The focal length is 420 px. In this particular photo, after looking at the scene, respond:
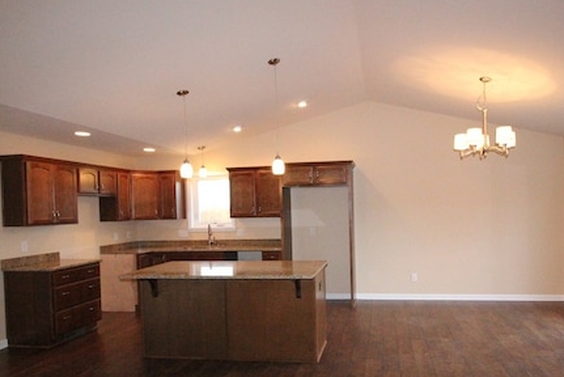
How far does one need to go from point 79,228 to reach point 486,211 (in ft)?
19.2

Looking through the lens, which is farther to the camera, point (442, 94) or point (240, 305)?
point (442, 94)

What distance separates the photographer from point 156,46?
11.5 ft

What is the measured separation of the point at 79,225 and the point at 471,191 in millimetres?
5660

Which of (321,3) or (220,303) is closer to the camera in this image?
(321,3)

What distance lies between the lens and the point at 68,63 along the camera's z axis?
3.46 metres

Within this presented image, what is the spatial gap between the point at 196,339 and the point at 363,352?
1646mm

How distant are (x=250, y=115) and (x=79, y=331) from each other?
3431 mm

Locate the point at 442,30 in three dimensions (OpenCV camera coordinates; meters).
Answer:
(1.32, -1.28, 3.49)

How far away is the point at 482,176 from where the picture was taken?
6177mm

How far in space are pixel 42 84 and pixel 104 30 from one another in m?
0.92

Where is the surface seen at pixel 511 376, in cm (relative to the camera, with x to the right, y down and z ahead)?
(194, 159, 332)

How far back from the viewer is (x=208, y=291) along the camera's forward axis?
4105mm

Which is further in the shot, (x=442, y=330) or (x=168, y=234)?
(x=168, y=234)

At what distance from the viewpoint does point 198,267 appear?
14.4 feet

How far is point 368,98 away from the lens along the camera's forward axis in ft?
21.3

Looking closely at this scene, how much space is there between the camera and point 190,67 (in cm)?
403

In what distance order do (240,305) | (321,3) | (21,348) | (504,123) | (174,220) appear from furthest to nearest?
(174,220), (504,123), (21,348), (240,305), (321,3)

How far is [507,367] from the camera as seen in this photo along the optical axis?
3515mm

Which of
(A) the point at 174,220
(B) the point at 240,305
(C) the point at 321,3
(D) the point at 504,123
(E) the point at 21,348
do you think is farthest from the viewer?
(A) the point at 174,220

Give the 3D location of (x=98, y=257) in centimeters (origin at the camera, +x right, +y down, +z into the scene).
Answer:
(-264, 102, 640)

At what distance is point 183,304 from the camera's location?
4.17 meters

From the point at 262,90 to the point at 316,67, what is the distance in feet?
2.34
